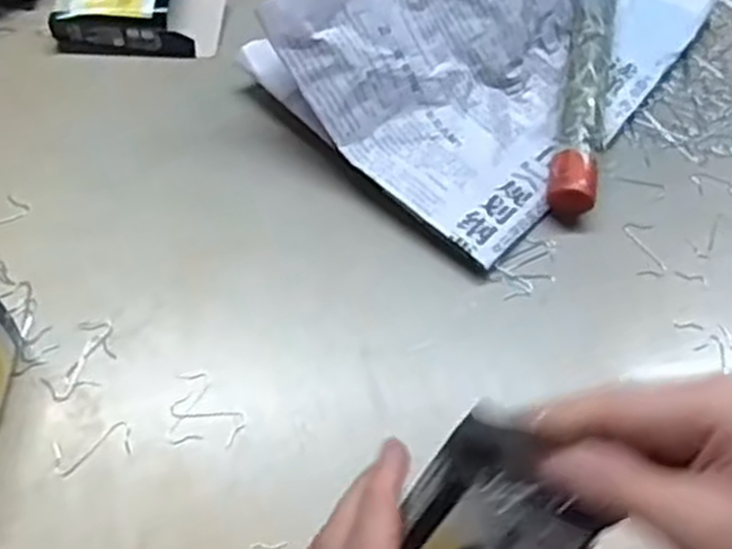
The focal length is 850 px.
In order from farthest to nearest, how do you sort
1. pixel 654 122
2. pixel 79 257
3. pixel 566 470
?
1. pixel 654 122
2. pixel 79 257
3. pixel 566 470

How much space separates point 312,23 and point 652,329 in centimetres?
23.8

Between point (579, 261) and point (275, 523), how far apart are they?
0.680 ft

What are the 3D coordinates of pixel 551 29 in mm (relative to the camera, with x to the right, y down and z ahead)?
(116, -154, 519)

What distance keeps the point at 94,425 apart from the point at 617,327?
259 mm

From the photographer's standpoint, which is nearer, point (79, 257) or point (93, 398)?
point (93, 398)

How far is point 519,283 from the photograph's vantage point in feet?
1.463

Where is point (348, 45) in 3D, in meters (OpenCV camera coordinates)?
(-0.009, -0.123, 0.449)

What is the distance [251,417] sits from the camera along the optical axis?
401mm

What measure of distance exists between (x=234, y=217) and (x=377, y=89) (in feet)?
0.347

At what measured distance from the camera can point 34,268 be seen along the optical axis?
0.442 m

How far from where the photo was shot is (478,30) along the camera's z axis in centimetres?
48.9

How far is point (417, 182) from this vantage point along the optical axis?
0.458m

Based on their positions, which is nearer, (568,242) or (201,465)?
(201,465)

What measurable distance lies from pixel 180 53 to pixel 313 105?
0.394 feet

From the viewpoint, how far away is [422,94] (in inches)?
18.88

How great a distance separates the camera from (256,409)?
1.322ft

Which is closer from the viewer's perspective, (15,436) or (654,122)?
(15,436)

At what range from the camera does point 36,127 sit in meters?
0.488

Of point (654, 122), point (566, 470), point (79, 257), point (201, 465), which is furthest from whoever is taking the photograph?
point (654, 122)

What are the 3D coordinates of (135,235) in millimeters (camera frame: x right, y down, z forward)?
(-122, -22, 456)

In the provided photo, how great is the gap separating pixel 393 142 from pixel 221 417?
0.176m

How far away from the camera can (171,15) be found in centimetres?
51.6
